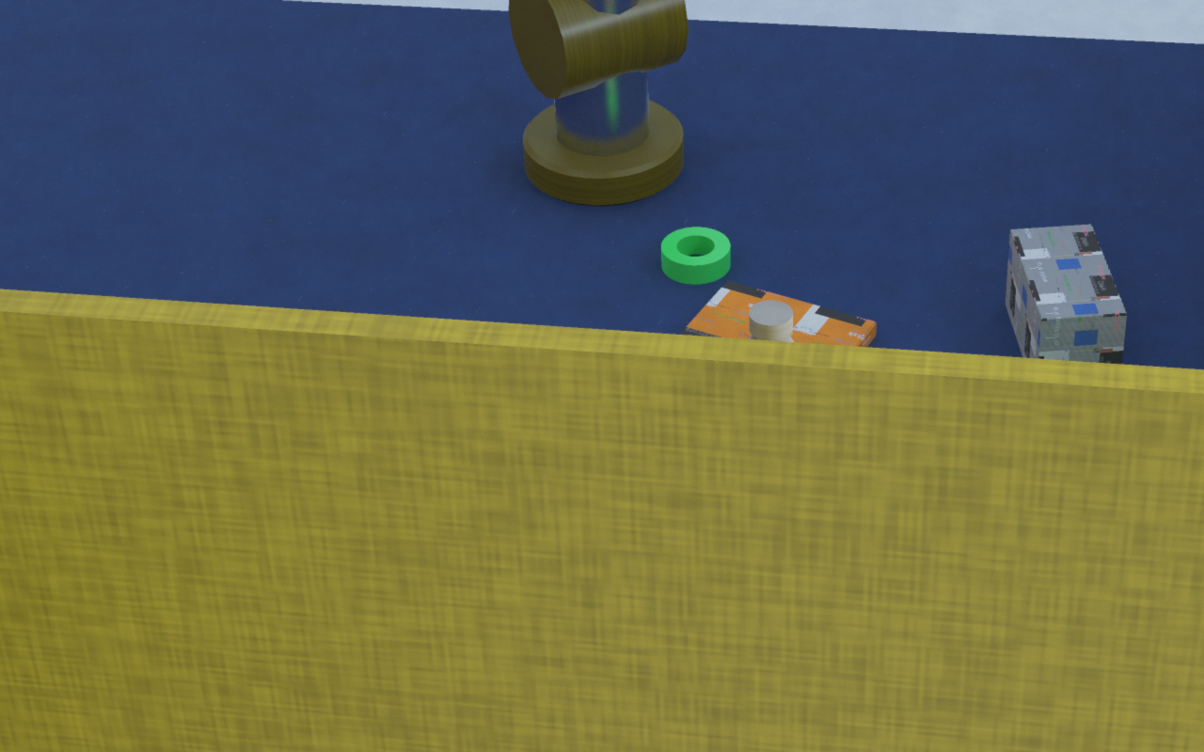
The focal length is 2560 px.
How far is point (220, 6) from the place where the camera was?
2.544 metres

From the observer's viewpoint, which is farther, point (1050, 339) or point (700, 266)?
point (700, 266)

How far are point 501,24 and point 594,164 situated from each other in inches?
13.21

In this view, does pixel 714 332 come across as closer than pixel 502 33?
Yes

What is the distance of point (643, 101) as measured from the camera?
87.23 inches

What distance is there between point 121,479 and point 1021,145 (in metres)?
1.108

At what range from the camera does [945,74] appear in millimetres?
2380

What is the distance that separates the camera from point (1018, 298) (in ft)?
6.629

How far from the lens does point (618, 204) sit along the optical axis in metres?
2.219

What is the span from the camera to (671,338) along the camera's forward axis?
4.286ft

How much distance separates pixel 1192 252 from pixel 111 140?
97.2 cm

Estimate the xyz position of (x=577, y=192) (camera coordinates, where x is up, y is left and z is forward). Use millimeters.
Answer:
(159, 22, 2212)

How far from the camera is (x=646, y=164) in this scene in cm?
220.8

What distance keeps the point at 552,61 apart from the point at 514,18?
70 millimetres

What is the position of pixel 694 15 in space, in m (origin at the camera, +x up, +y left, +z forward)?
(0.541, -0.139, 3.836)

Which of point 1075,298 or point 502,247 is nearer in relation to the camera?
point 1075,298

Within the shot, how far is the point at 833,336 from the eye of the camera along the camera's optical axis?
2.029m

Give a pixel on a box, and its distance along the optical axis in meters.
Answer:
(1064, 296), 1.956 meters
